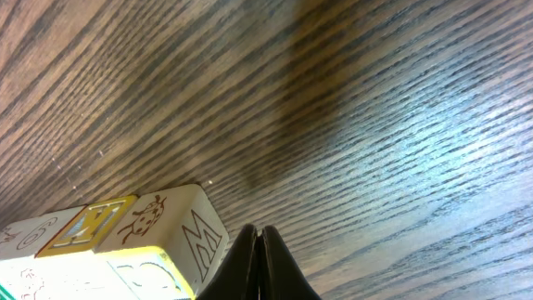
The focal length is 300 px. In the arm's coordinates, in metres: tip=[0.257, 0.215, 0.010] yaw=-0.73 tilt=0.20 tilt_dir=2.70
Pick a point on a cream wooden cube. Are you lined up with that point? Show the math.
Cream wooden cube: pixel (162, 248)
Going straight down, the gripper lands at: (267, 202)
Gap right in the picture: about -0.027 m
Gap up in the picture: about 0.003 m
Picture right, in the arm's axes = (cos(yaw), sin(yaw)) = (cos(-0.73), sin(-0.73)) = (0.745, -0.667)
Picture up, in the arm's axes = (-sin(yaw), cos(yaw)) = (0.667, 0.745)
Move = gap right * picture right + gap up * picture up = -0.027 * (0.745, -0.667) + 0.003 * (0.667, 0.745) = (-0.018, 0.020) m
New position = tip + move = (0.257, 0.215) + (-0.018, 0.020) = (0.239, 0.235) m
Length of the move = sqrt((-0.018)^2 + 0.020^2) = 0.027 m
Lined up (within 0.02 m)? 0.027 >= 0.02, so no
